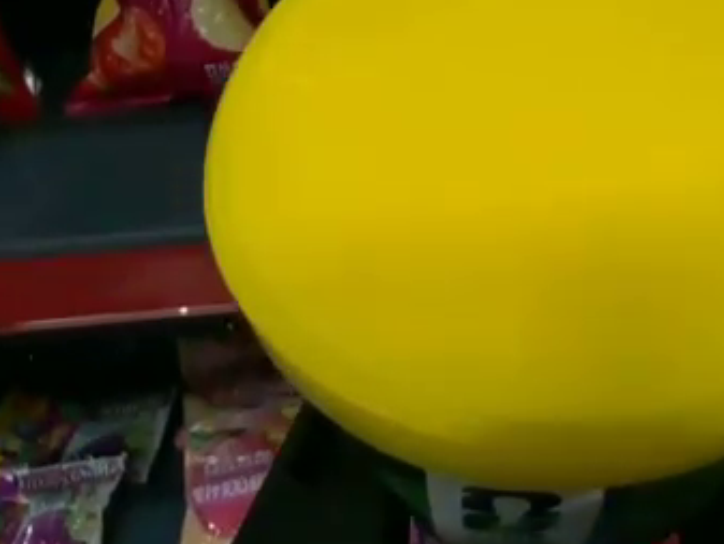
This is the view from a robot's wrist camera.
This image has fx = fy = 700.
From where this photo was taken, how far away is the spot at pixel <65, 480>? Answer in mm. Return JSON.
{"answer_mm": 754}
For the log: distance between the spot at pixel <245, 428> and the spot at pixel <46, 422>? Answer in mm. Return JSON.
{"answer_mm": 248}
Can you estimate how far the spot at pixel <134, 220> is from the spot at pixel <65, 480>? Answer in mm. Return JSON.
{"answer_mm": 442}
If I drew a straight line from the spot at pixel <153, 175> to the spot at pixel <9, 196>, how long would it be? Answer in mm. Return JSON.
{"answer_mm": 86}
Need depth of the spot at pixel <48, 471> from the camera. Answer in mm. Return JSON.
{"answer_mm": 768}
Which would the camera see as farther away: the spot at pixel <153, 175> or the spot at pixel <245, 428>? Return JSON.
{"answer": "spot at pixel <245, 428>"}
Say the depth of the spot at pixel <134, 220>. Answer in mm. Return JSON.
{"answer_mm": 425}
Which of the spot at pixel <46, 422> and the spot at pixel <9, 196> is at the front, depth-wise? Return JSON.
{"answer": "spot at pixel <9, 196>"}
